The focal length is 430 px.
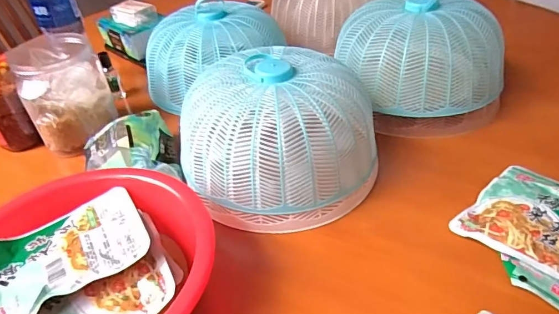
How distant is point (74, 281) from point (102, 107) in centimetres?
30.1

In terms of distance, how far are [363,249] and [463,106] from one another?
0.808 ft

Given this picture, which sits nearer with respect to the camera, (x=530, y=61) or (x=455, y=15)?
(x=455, y=15)

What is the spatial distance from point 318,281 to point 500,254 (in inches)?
6.98

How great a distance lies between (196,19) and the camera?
2.141 ft

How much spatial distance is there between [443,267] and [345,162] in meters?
0.140

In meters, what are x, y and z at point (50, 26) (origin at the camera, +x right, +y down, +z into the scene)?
(-0.350, -0.200, 0.661)

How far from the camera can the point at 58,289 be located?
0.343 meters

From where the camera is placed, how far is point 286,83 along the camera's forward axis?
0.459 meters

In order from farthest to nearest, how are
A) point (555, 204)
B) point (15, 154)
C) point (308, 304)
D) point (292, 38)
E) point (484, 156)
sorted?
point (292, 38) > point (15, 154) > point (484, 156) > point (555, 204) > point (308, 304)

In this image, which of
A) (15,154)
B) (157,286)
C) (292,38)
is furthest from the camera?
(292,38)

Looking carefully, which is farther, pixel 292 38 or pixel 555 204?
pixel 292 38

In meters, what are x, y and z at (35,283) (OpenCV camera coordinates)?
(-0.204, 0.106, 0.353)

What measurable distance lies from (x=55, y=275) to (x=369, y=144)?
33.2 centimetres

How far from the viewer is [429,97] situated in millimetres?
541

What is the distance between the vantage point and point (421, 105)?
546mm

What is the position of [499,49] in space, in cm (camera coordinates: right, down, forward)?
(28.0, -13.7, 54.5)

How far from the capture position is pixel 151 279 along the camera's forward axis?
363 mm

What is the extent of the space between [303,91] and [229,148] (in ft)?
0.323

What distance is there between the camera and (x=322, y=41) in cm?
74.2

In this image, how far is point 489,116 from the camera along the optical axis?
57.1cm

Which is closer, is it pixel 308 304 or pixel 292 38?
pixel 308 304

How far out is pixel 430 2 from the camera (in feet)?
1.856
